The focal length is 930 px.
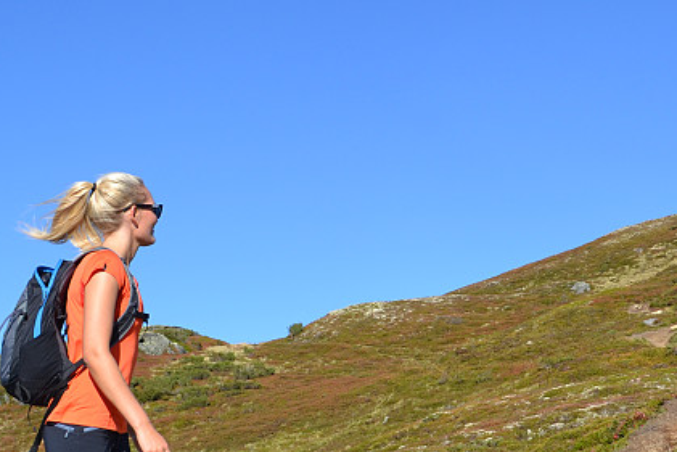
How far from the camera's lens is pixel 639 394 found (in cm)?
2518

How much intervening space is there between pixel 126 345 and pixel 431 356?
1891 inches

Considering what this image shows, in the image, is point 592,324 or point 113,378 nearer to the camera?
point 113,378

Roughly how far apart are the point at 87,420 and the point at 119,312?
2.73ft

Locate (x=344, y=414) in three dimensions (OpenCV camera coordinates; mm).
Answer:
(307, 8410, 41357)

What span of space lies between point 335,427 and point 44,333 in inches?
1290

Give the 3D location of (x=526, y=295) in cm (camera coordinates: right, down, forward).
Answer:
(1428, 525, 6941)

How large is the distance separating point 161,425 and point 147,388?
25.5ft

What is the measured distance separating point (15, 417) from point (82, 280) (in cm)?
5071

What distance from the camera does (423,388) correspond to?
41.0 m

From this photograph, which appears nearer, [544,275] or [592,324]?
[592,324]

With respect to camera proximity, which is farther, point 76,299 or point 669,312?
point 669,312

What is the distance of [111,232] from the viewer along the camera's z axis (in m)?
7.77

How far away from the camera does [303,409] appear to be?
4436 centimetres

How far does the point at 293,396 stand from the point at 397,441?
772 inches

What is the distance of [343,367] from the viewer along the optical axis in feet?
183

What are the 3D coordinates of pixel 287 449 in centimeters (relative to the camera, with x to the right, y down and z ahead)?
(-199, 886, 3690)

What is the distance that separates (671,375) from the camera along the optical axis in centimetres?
2746

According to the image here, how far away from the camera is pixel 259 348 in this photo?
66.1 metres

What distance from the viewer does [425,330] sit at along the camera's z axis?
209ft

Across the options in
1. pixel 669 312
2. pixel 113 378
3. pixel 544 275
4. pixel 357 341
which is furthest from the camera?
pixel 544 275

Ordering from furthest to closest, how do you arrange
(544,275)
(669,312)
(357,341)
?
(544,275) > (357,341) > (669,312)

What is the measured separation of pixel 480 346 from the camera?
50.2m
